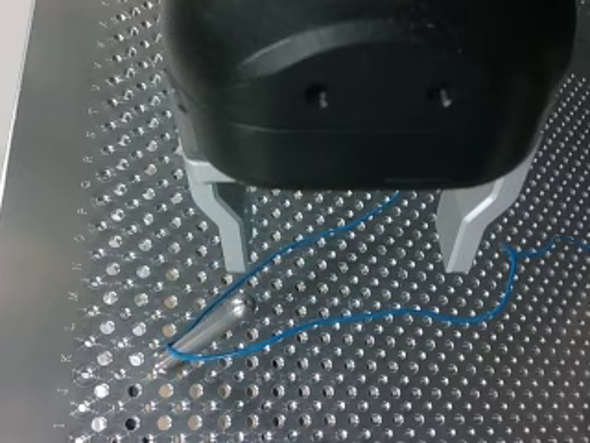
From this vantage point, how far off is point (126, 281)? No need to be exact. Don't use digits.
thirty-eight centimetres

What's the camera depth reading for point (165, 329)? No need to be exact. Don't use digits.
thirty-eight centimetres

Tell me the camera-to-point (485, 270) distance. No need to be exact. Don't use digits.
fifty-three centimetres

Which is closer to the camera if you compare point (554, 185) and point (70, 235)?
point (70, 235)

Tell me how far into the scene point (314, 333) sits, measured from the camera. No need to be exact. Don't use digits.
forty-three centimetres

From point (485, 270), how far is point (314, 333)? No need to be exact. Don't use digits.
twenty centimetres

